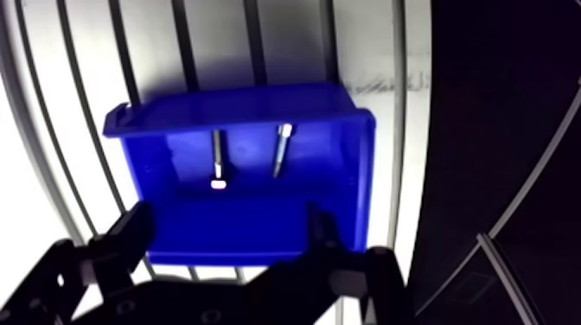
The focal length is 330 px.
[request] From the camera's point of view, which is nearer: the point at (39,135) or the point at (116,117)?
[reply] The point at (116,117)
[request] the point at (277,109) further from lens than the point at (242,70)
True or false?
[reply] False
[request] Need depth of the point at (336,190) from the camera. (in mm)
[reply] About 260 millimetres
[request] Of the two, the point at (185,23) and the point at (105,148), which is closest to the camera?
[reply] The point at (185,23)
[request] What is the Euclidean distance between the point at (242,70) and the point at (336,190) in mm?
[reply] About 117 millimetres
